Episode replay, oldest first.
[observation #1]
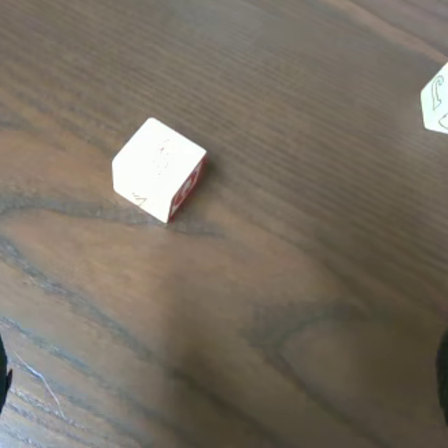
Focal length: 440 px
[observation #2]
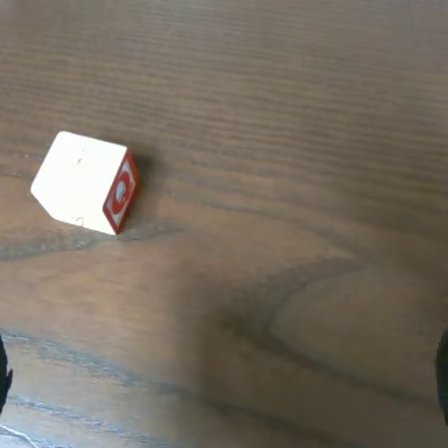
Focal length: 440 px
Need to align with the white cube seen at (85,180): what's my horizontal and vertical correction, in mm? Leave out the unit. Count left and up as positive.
[+50, +7]
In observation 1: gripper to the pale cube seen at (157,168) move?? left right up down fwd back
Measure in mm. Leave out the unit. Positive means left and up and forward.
[+24, +6, +103]
